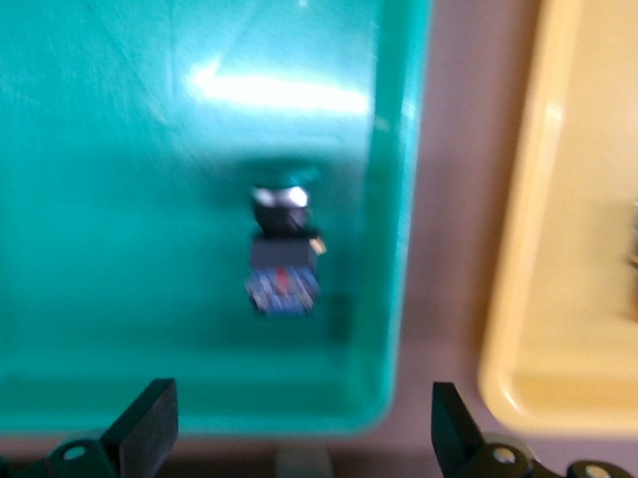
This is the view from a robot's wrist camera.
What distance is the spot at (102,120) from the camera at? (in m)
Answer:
roughly 0.232 m
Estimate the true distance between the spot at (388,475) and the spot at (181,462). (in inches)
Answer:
roughly 5.3 in
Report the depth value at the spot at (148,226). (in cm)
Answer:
roughly 24.5 cm
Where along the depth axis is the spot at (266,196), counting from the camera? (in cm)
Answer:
roughly 21.7 cm
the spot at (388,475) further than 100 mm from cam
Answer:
yes
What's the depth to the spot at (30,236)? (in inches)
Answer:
roughly 9.6 in
